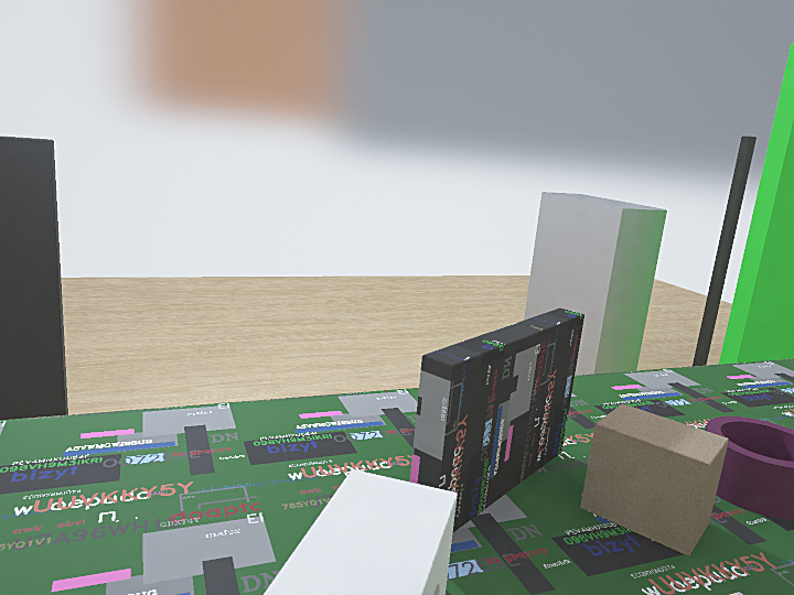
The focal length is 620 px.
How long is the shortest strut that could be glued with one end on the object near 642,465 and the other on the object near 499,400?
Roughly 5 centimetres
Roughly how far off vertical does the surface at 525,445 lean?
Roughly 0 degrees
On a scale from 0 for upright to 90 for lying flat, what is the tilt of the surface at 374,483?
Roughly 90 degrees
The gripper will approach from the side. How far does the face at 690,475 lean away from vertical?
Roughly 0 degrees
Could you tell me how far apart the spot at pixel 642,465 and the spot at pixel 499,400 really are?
Roughly 12 centimetres
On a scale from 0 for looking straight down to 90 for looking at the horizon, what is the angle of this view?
Roughly 76 degrees
